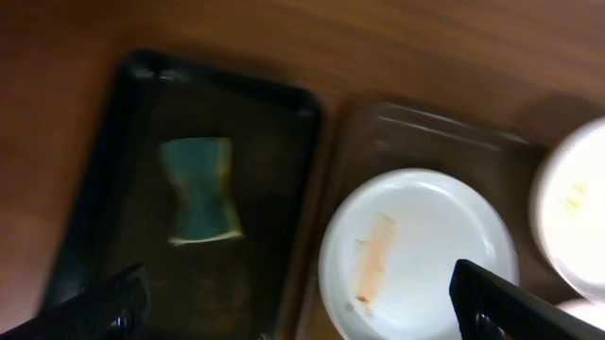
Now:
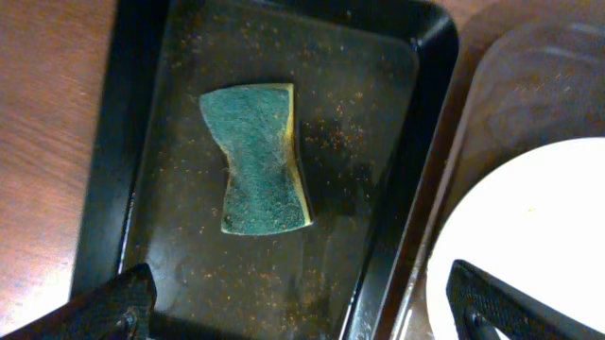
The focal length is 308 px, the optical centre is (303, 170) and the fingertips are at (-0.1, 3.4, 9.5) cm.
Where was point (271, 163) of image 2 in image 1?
[210, 191]
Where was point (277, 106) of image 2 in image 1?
[217, 152]
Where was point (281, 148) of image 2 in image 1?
[217, 181]
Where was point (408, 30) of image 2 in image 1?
[297, 106]
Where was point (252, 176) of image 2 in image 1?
[197, 198]
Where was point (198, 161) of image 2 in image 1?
[156, 192]
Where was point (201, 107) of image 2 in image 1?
[161, 152]
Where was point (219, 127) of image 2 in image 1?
[173, 166]
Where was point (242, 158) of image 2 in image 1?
[189, 186]
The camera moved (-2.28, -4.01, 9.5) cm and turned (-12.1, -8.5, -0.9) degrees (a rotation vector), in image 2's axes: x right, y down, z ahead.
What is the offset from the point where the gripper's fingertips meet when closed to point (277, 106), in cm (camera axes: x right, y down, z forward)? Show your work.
In image 1: (217, 152)
Lens distortion: small
Corrected for the turn = (217, 152) rotated by (12.1, 8.5, 0.9) degrees = (263, 85)
Disparity in y = 85 - 106 = -21 px
Pixels from centre = 85 - 170 = -85 px
Depth = (focal length * move down - pixels from centre * move ahead) / disparity = (308 * (-4.01) - (-85) * 9.5) / (-21) = (-1235.08 - (-807.5)) / (-21) = -427.58 / (-21) = 20.4 cm
Right of the camera = (x - centre x) * depth / focal length = (277 - 303) * 20.4 / 308 = -1.7 cm
Down from the camera = (y - centre y) * depth / focal length = (106 - 170) * 20.4 / 308 = -4.2 cm
Offset = (right, down, depth) - fingertips = (-1.7, -4.2, 20.4) - (-0.1, 3.4, 9.5) = (-1.6, -7.6, 10.9) cm
If I closed now, would that point be between the fingertips? no
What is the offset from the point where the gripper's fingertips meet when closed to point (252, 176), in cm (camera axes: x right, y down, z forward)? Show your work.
In image 1: (197, 198)
Lens distortion: small
Corrected for the turn = (197, 198) rotated by (12.1, 8.5, 0.9) degrees = (246, 131)
Disparity in y = 131 - 176 = -45 px
Pixels from centre = 131 - 170 = -39 px
Depth = (focal length * move down - pixels from centre * move ahead) / disparity = (308 * (-4.01) - (-39) * 9.5) / (-45) = (-1235.08 - (-370.5)) / (-45) = -864.58 / (-45) = 19.2 cm
Right of the camera = (x - centre x) * depth / focal length = (252 - 303) * 19.2 / 308 = -3.2 cm
Down from the camera = (y - centre y) * depth / focal length = (176 - 170) * 19.2 / 308 = 0.4 cm
Offset = (right, down, depth) - fingertips = (-3.2, 0.4, 19.2) - (-0.1, 3.4, 9.5) = (-3.1, -3.0, 9.7) cm
If I closed now, would that point be between the fingertips? no
